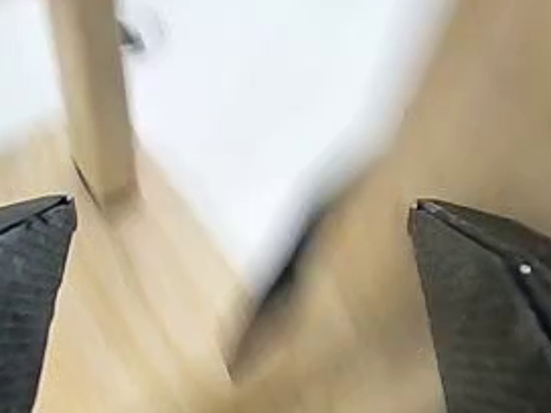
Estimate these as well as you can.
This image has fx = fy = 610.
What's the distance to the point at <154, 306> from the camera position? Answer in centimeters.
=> Maybe 28.1 centimeters.
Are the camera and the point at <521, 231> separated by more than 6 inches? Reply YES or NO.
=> NO
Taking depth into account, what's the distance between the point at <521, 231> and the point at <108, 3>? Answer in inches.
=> Approximately 7.5 inches.
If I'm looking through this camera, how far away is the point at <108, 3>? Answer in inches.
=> 8.8 inches.
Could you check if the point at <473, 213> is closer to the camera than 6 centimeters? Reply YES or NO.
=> NO
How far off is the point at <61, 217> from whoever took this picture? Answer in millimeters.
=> Roughly 97 millimeters from the viewpoint.
